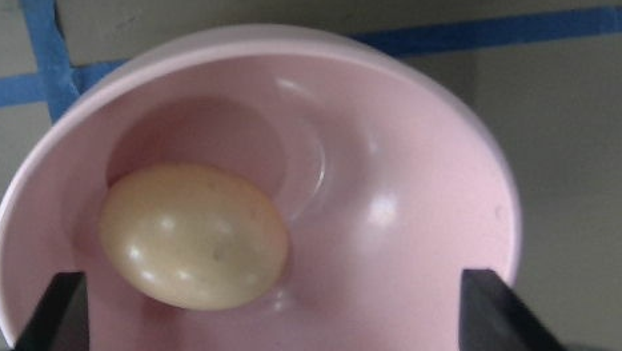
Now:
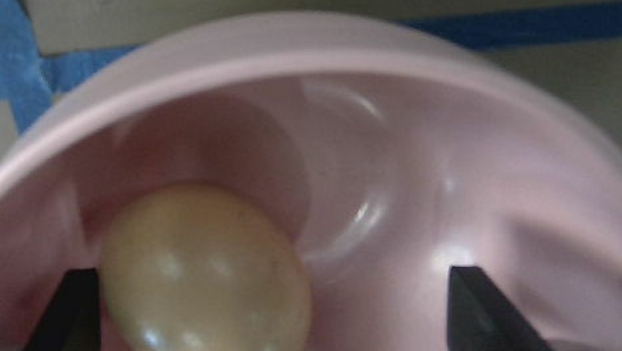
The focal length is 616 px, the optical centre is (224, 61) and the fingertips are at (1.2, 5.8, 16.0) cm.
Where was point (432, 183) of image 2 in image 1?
[361, 147]
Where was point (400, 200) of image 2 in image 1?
[343, 164]
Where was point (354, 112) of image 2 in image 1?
[303, 99]
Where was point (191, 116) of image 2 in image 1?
[183, 109]
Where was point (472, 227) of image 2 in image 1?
[395, 182]
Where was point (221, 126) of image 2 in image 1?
[207, 115]
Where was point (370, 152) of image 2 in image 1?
[318, 128]
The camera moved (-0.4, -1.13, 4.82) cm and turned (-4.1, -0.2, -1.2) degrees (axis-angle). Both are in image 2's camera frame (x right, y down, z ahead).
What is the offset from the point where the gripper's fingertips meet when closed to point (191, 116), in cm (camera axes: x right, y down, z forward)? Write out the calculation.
Same point in image 1: (183, 109)
Lens distortion: small
With the camera's turn undone = (183, 109) rotated by (4.1, 0.2, 1.2) degrees = (185, 64)
Parallax in y = 64 - 116 = -52 px
Pixels from centre = 64 - 61 = 3 px
Depth = (focal length * move down - pixels from centre * move ahead) / parallax = (616 * (-1.13) - 3 * 4.82) / (-52) = (-696.08 - 14.46) / (-52) = -710.54 / (-52) = 13.7 cm
Right of the camera = (x - centre x) * depth / focal length = (191 - 224) * 13.7 / 616 = -0.7 cm
Down from the camera = (y - centre y) * depth / focal length = (116 - 61) * 13.7 / 616 = 1.2 cm
From the fingertips = (right, down, depth) - fingertips = (-0.7, 1.2, 13.7) - (1.2, 5.8, 16.0) = (-1.9, -4.6, -2.3) cm
Between the fingers? no
